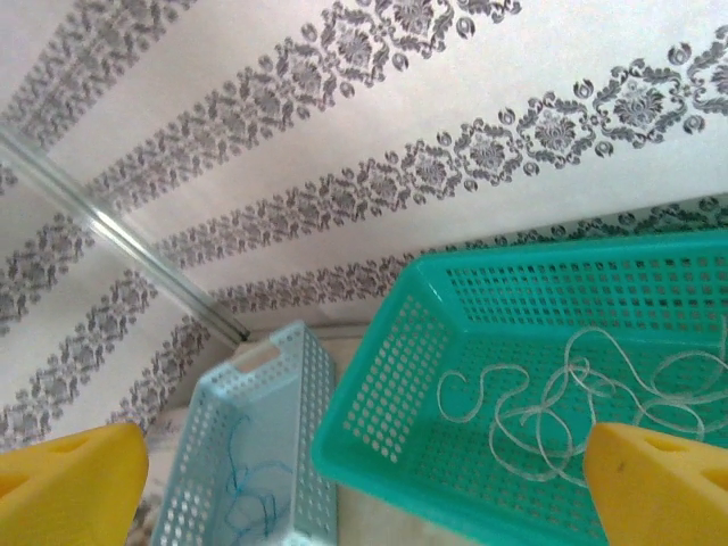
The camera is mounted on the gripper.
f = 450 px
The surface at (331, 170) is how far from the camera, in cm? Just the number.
48.9
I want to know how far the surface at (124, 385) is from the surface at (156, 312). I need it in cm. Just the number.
13.4
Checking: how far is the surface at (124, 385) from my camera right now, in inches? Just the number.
29.7
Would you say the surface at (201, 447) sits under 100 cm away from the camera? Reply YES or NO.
YES
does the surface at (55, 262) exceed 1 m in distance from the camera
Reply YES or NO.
NO
